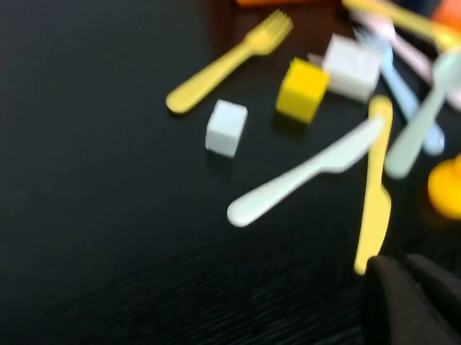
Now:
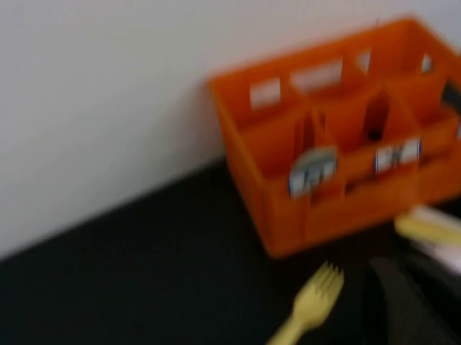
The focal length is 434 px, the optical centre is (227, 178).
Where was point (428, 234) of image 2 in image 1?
[365, 8]
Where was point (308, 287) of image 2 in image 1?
[260, 27]
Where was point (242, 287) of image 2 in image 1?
[203, 21]
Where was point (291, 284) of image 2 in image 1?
[245, 25]
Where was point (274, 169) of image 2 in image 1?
out of view
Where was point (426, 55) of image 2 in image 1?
out of view
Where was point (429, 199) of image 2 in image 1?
out of view
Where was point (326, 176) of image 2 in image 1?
out of view
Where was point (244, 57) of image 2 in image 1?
out of view
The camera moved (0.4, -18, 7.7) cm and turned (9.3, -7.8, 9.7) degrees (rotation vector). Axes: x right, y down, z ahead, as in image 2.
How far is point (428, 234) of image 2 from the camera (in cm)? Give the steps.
In image 1: (365, 8)
Lens distortion: small
Without the rotation = (365, 8) rotated by (-9.3, 7.8, -9.7) degrees = (398, 53)
Parallax in y = 53 − 234 = -181 px
Pixels from centre = 53 − 178 = -125 px
Depth = (focal length × move down − pixels from centre × move ahead) / parallax = (434 × (-18) − (-125) × 7.7) / (-181) = (-7812 − (-962.5)) / (-181) = -6849.5 / (-181) = 37.8 cm
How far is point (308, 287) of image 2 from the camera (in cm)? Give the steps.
In image 1: (260, 27)
Lens distortion: small
Without the rotation = (260, 27) rotated by (-9.3, 7.8, -9.7) degrees = (298, 92)
Parallax in y = 92 − 287 = -195 px
Pixels from centre = 92 − 178 = -86 px
Depth = (focal length × move down − pixels from centre × move ahead) / parallax = (434 × (-18) − (-86) × 7.7) / (-195) = (-7812 − (-662.2)) / (-195) = -7149.8 / (-195) = 36.7 cm
